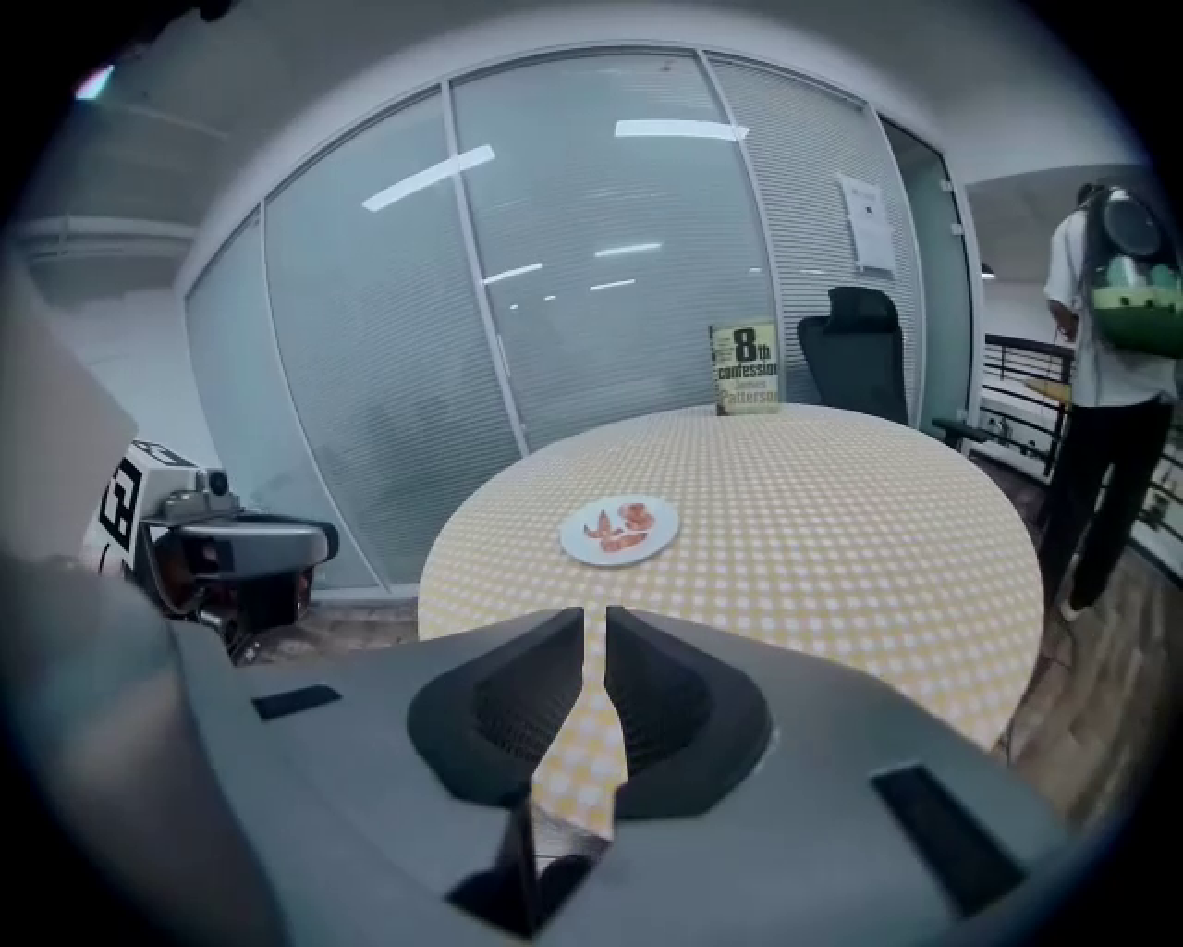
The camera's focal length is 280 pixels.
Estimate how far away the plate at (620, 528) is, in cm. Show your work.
Actual size ~ 15.2 cm
Opposite edges: (560, 545), (677, 516)
Apparent size = sqrt((677 - 560)**2 + (545 - 516)**2) = 121 px
Depth = focal length * actual size / apparent size = 280 * 15.2 / 121 = 35.2 cm
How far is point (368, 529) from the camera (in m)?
1.191
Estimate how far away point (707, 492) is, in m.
0.393
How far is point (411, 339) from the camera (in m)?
0.902
